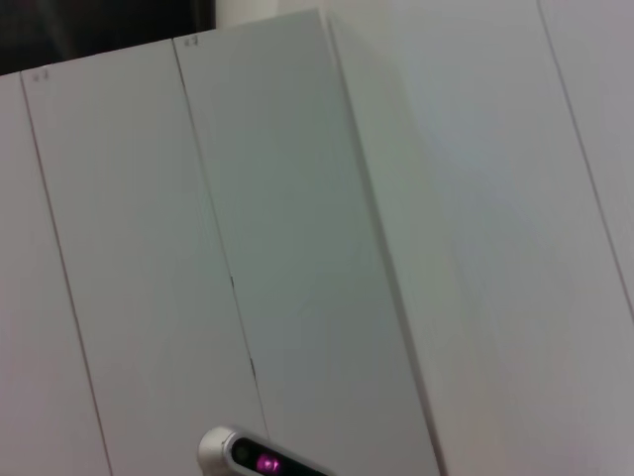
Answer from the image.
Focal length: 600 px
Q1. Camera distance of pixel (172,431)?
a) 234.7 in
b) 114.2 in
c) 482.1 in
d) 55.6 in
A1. d)

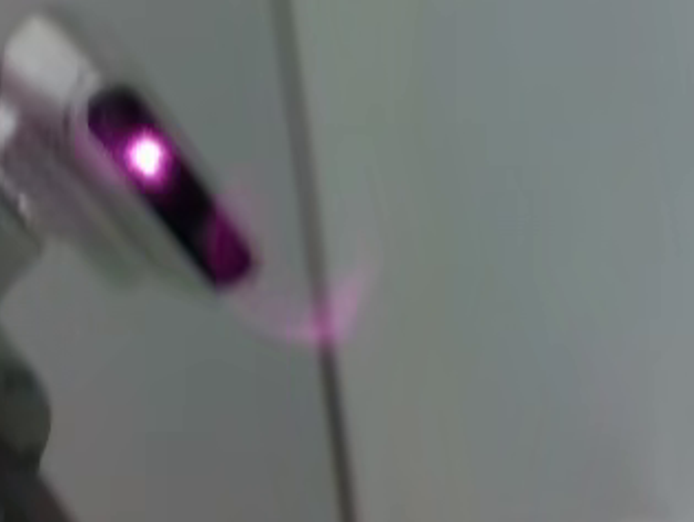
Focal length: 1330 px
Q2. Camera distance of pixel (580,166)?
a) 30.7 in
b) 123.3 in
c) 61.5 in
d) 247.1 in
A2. a)

